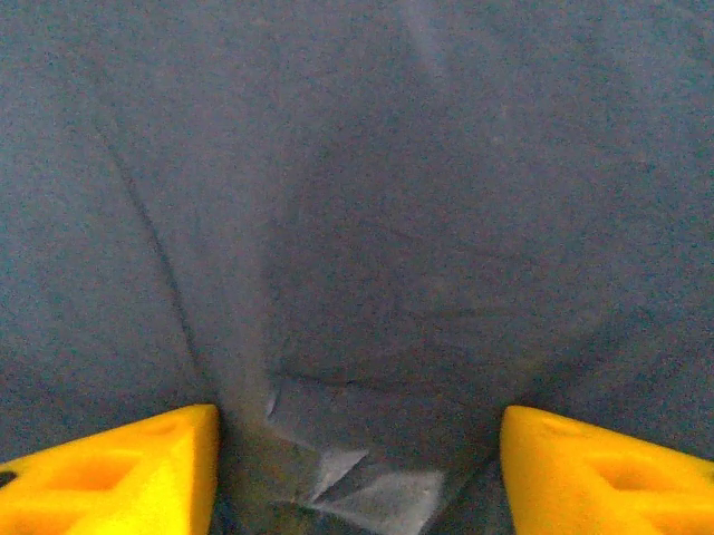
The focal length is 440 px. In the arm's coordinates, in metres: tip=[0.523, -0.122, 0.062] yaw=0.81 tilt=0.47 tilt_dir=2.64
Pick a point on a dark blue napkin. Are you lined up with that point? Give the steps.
Dark blue napkin: pixel (357, 223)
Where the gripper would land: (363, 427)
Error right in the picture ≈ 0.000 m
Error up in the picture ≈ 0.043 m
Picture right, in the arm's axes = (cos(yaw), sin(yaw)) = (cos(0.81), sin(0.81)) = (0.689, 0.724)
Picture up, in the arm's axes = (-sin(yaw), cos(yaw)) = (-0.724, 0.689)
Move = error right * picture right + error up * picture up = 0.000 * (0.689, 0.724) + 0.043 * (-0.724, 0.689) = (-0.031, 0.030) m
New position = tip + move = (0.523, -0.122) + (-0.031, 0.030) = (0.492, -0.092) m
Distance to move = sqrt((-0.031)^2 + 0.030^2) = 0.043 m
Lined up (within 0.02 m)? 0.043 >= 0.02, so no
